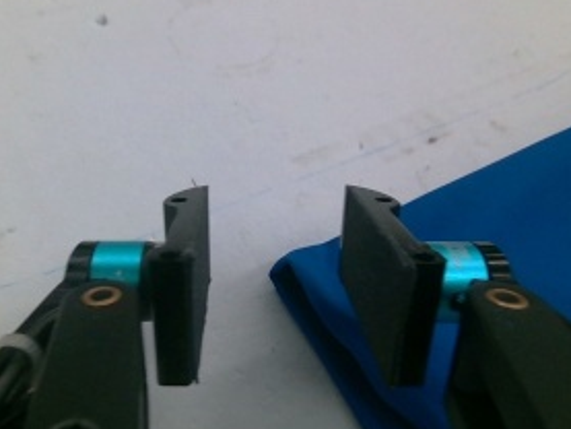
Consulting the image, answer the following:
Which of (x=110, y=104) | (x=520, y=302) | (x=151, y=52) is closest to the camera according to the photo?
(x=520, y=302)

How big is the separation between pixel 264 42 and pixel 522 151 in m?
0.115

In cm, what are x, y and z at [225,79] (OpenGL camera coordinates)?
(-2.5, 5.6, -18.5)

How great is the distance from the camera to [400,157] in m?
0.175

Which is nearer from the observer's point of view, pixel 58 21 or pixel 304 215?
pixel 304 215

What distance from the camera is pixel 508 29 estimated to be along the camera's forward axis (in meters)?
0.239

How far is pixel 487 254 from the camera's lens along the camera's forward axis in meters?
0.089

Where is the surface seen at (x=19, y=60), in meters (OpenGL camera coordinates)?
(-0.108, 0.063, -0.172)

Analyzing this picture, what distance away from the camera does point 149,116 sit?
16.6 centimetres

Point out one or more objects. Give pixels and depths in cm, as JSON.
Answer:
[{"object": "cloth", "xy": [545, 209], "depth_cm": 16.8}]

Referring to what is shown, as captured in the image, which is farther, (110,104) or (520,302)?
(110,104)

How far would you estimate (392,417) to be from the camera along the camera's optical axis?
10.2cm

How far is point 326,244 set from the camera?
5.71 inches

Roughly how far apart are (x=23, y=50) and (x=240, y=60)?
0.091 m

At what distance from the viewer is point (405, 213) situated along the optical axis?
149 millimetres

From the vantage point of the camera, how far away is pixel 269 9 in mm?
218

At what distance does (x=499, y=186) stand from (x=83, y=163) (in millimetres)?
148

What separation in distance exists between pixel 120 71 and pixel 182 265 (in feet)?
0.433
